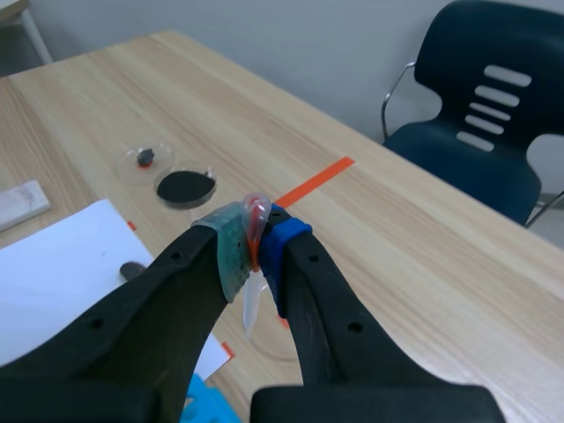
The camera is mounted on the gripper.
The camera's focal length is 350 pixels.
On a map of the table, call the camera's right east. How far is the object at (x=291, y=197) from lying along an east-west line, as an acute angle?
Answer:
41 degrees
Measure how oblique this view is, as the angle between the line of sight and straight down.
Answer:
41 degrees
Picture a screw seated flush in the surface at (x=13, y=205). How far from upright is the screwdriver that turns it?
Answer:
2 degrees
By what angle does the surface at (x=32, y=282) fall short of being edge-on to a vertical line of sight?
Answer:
89 degrees
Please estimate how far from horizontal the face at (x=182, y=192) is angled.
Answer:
4 degrees
